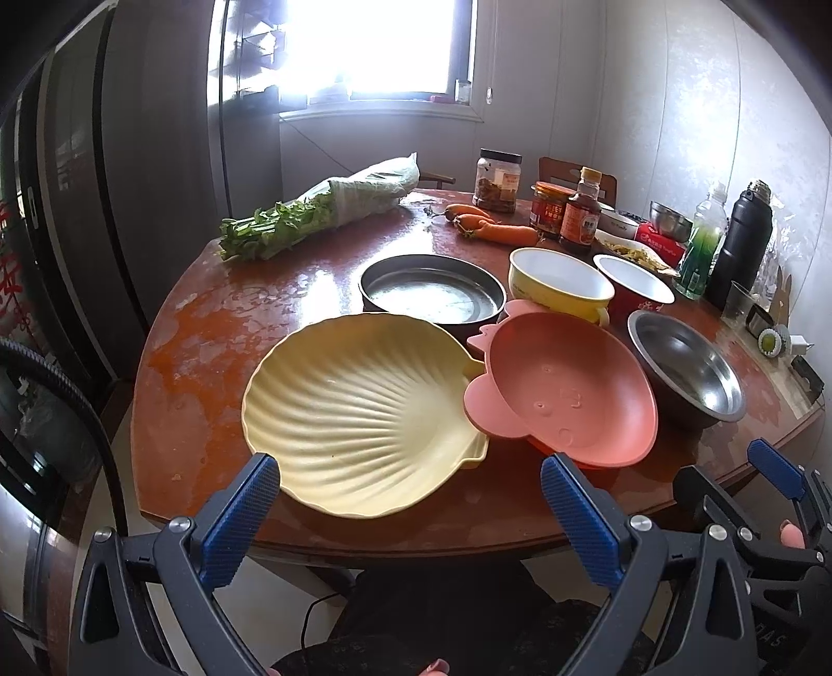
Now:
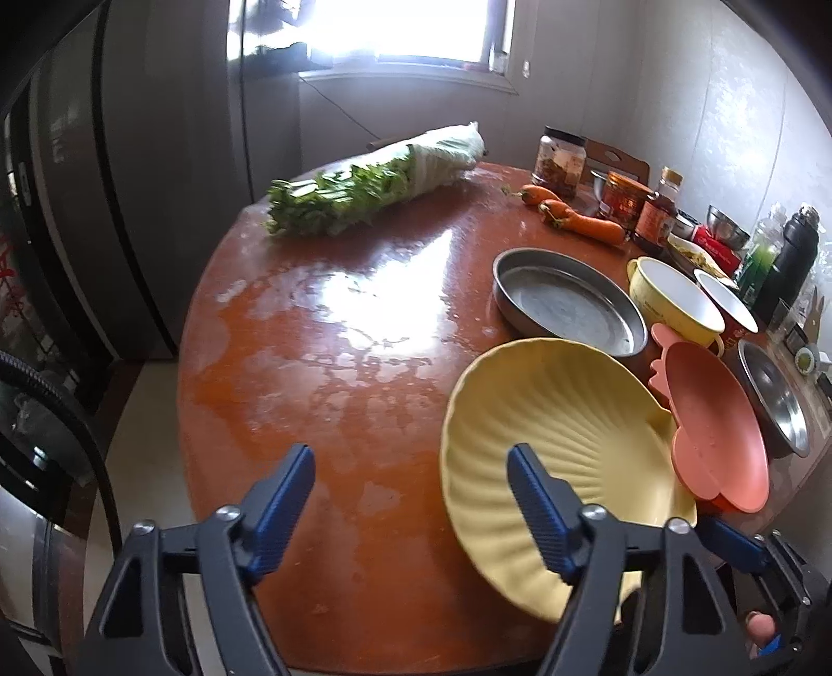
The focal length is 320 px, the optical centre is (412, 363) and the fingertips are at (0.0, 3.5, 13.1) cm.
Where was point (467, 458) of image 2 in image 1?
[270, 400]
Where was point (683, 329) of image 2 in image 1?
[550, 302]
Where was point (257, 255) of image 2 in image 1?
[209, 276]
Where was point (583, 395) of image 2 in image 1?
[406, 356]
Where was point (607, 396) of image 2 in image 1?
[429, 357]
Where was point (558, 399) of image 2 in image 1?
[376, 360]
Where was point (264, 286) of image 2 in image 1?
[208, 296]
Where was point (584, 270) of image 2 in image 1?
[464, 267]
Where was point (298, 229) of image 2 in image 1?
[241, 255]
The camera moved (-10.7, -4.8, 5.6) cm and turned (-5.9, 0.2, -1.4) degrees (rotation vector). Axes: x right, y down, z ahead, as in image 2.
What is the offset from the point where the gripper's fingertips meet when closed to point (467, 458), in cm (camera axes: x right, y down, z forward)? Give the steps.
Match in image 1: (270, 400)
Lens distortion: small
Corrected for the turn = (270, 400) rotated by (5.9, -0.2, 1.4) degrees = (269, 363)
Shift in x = 269 − 467 = -198 px
Pixels from centre = 269 − 412 = -143 px
Depth = (focal length × move right − pixels from centre × move ahead) ÷ shift = (320 × (-10.7) − (-143) × 5.6) ÷ (-198) = (-3424 − (-800.8)) ÷ (-198) = -2623.2 ÷ (-198) = 13.2 cm
Right of the camera ≈ 2.4 cm
Down from the camera ≈ 4.1 cm
From the fingertips = (right, down, depth) − fingertips = (2.4, 4.1, 13.2) − (0.0, 3.5, 13.1) = (2.4, 0.6, 0.1) cm
Is that point where the fingertips would close? maybe
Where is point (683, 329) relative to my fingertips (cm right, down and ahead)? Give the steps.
Match in image 1: (550, 302)
Lens distortion: too large to triangulate
Depth ≈ 19.6 cm
Right of the camera ≈ 22.8 cm
Down from the camera ≈ -2.9 cm
From the fingertips = (right, down, depth) − fingertips = (22.8, -2.9, 19.6) − (0.0, 3.5, 13.1) = (22.8, -6.4, 6.5) cm
Is that point where the fingertips would close? no
